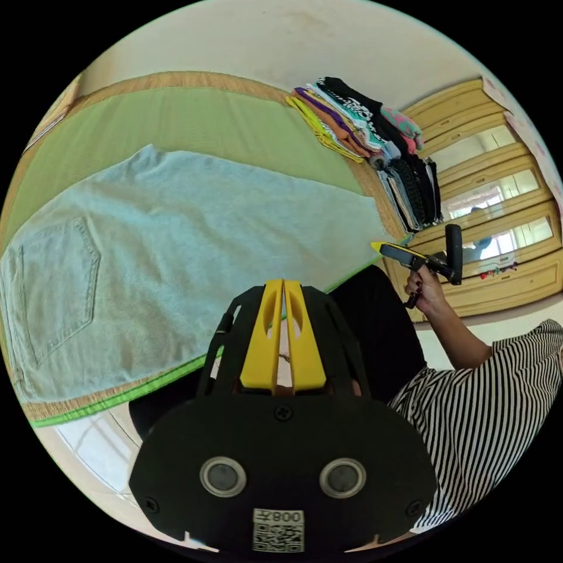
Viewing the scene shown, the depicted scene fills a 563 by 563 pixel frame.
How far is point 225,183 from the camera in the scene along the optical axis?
0.993ft

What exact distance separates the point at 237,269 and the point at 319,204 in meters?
0.285

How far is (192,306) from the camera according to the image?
228mm

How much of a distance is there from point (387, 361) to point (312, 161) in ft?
2.183

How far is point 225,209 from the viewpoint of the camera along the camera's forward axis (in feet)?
0.927

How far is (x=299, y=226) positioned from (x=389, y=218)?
2.363ft

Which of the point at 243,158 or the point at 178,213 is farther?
the point at 243,158

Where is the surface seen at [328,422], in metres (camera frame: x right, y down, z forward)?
(0.016, 0.046, 0.041)

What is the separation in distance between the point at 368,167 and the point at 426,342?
1.852 metres

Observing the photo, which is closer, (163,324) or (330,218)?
(163,324)

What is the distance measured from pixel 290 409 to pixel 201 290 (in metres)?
0.232

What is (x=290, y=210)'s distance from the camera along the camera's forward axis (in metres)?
0.351

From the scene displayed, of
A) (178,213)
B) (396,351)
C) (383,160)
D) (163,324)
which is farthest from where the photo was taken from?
(383,160)

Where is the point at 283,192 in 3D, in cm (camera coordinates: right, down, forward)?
(0.4, -20.5, 35.2)

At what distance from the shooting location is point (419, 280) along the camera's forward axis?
28.4cm

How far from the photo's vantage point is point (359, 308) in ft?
1.492

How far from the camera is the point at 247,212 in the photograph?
0.300 m

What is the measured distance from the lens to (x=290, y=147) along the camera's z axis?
0.460m

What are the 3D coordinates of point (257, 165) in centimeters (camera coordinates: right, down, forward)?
(-6.3, -29.9, 36.7)

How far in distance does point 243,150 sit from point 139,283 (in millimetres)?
401

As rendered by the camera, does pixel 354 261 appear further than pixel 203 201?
Yes

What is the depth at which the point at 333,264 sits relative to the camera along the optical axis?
0.373 meters

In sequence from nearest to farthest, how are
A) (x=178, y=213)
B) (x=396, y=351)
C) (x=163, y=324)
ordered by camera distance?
(x=163, y=324), (x=178, y=213), (x=396, y=351)
